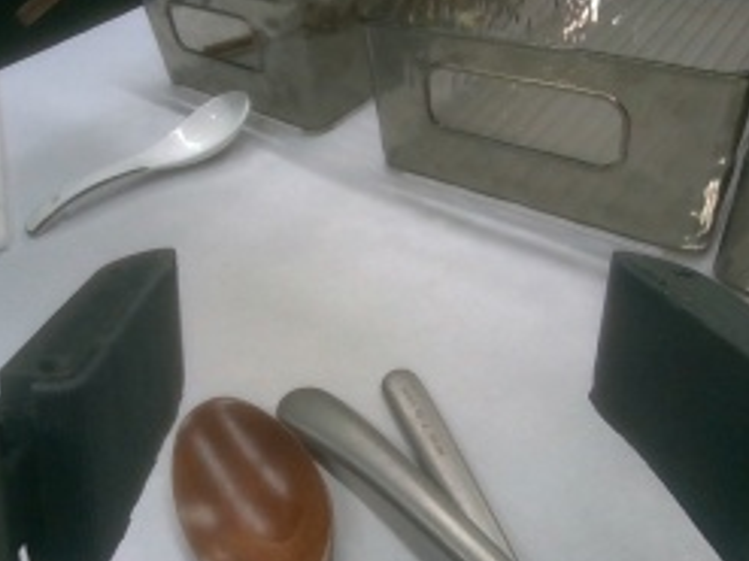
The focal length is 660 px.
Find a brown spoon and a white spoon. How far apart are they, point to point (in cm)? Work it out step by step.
Brown spoon: pixel (253, 498), depth ≈ 18.2 cm
White spoon: pixel (207, 131), depth ≈ 36.2 cm
Difference across the image ≈ 14.0 cm
Depth difference = 36.2 − 18.2 = 18.0 cm
Straight-line distance = √(difference across the image² + depth difference²) = √(14.0² + 18.0²) = 22.8 cm
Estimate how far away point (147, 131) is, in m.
0.401
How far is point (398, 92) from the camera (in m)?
0.291
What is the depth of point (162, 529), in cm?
20.2
